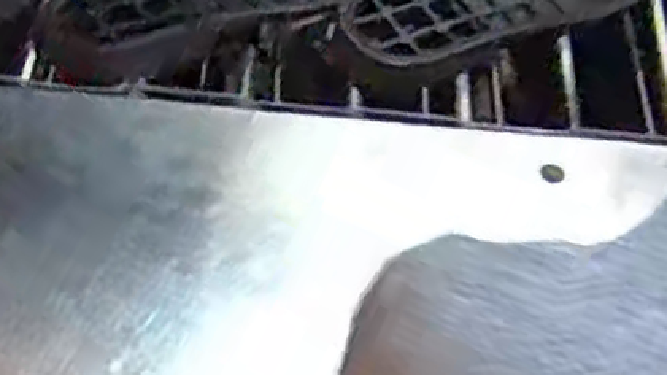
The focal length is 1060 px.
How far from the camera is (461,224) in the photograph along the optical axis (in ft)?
1.829

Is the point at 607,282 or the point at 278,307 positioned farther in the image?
the point at 278,307

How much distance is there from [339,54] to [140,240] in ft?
0.617

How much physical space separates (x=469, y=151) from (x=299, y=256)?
0.114 metres

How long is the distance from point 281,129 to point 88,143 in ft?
0.345

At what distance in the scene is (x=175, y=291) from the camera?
1.676 feet

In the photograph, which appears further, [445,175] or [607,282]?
[445,175]

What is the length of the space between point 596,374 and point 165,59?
1.646ft

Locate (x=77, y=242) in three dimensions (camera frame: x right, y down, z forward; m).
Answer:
(-0.130, 0.028, 0.534)

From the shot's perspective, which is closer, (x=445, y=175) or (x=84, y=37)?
(x=445, y=175)

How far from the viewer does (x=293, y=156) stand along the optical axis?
22.15 inches

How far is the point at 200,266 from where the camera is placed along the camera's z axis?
0.518m

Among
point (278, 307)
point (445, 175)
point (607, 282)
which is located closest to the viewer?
point (607, 282)

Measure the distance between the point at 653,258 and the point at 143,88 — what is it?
44.5 cm

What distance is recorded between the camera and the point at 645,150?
1.931 feet

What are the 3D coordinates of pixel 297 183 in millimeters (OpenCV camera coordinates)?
(-19, -2, 552)

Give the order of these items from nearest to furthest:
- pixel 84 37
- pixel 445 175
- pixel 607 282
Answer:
1. pixel 607 282
2. pixel 445 175
3. pixel 84 37

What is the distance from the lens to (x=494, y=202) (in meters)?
0.564

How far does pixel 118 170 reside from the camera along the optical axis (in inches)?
21.76

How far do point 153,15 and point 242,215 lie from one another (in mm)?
186

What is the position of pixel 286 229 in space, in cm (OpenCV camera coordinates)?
(-2.4, 2.1, 53.6)

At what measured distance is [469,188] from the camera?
568 millimetres

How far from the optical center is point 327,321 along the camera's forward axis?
0.518 m
